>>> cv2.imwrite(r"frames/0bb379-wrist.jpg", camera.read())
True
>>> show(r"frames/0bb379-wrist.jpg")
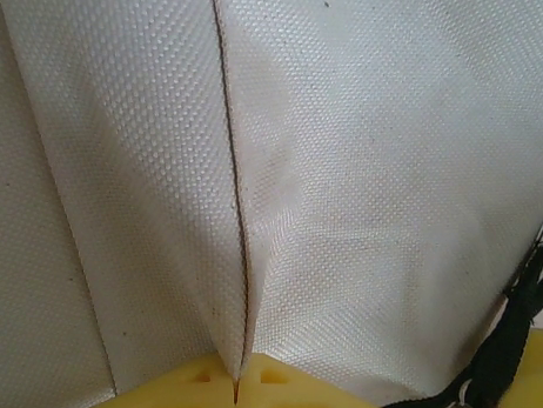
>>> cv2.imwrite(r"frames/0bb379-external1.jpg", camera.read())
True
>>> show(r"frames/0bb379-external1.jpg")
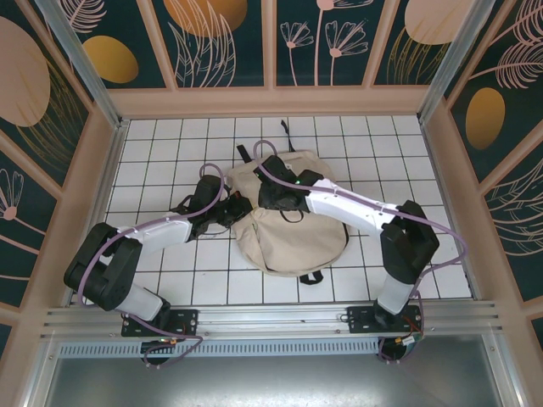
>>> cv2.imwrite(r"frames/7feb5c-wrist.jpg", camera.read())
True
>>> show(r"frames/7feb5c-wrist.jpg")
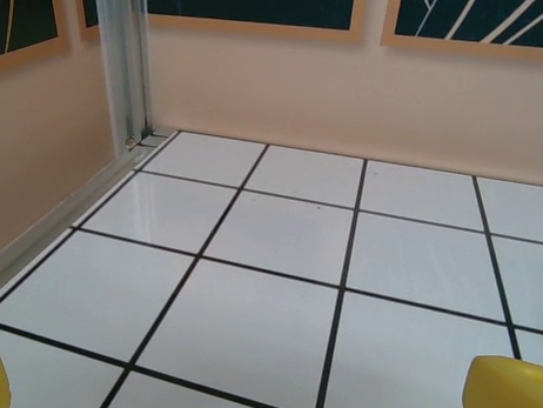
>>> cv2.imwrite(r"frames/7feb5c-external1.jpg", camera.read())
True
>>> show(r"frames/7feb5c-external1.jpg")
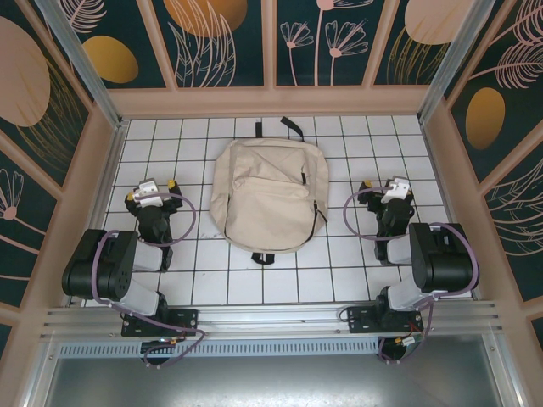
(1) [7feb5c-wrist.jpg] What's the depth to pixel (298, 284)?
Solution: 30.5 cm.
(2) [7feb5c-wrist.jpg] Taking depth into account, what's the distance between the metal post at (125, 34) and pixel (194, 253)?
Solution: 28.0 cm.
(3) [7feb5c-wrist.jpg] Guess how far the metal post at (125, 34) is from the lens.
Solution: 47.8 cm.
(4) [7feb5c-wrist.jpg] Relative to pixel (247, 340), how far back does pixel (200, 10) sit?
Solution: 21.4 cm.
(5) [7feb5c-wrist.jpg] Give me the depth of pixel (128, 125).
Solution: 52.1 cm.
